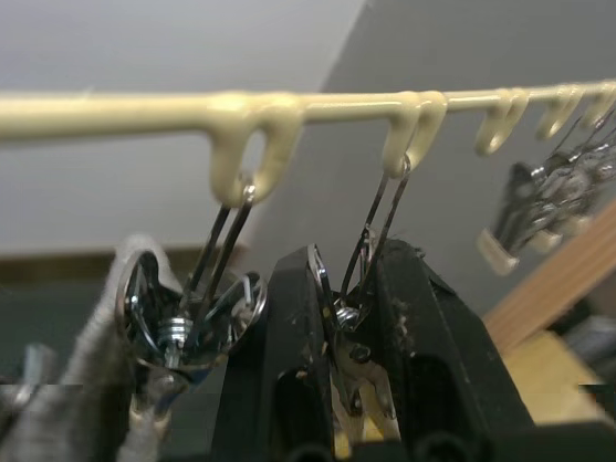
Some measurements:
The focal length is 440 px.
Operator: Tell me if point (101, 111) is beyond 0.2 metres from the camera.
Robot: no
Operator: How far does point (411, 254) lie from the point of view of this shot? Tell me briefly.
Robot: The camera is separated from point (411, 254) by 0.089 metres.
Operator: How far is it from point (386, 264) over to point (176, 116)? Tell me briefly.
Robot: The 3D distance between point (386, 264) and point (176, 116) comes to 0.047 metres.
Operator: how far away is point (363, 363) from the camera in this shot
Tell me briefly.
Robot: Measured from the camera, point (363, 363) is 0.087 metres away.
